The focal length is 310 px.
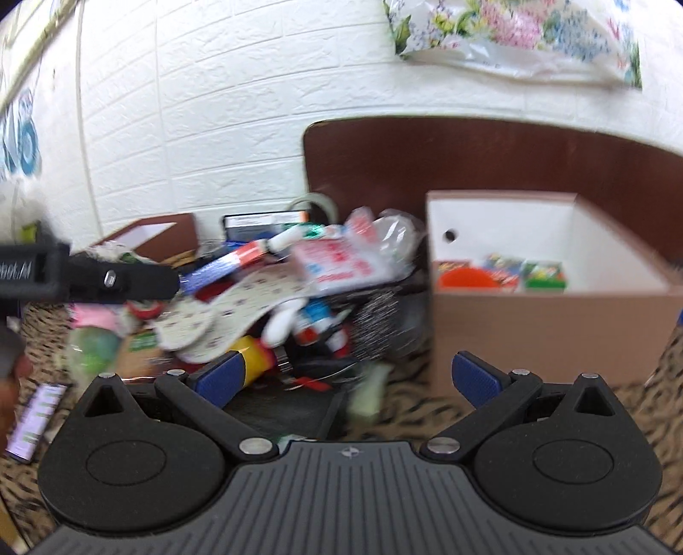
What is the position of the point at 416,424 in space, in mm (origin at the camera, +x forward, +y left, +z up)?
(253, -58, -129)

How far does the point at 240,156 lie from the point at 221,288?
0.333 m

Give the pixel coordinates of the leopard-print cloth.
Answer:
[652,413]

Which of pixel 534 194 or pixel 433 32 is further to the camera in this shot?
pixel 534 194

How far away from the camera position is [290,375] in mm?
269

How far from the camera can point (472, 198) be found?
0.467 m

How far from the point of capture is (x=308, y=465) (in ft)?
0.167

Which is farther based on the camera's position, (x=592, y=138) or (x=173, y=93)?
(x=173, y=93)

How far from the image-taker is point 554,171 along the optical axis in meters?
0.423

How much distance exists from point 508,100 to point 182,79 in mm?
606

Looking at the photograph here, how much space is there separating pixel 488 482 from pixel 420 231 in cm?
38.0

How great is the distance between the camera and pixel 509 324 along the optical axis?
0.222 m

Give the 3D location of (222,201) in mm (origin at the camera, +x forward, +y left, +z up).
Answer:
(594, 257, 149)

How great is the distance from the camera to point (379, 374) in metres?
0.279

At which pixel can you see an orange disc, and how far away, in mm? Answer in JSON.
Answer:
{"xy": [467, 279], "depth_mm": 406}

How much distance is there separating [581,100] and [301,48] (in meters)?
0.488

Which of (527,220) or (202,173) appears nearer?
(527,220)

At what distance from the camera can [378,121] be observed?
460 mm

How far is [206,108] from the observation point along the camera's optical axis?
510mm
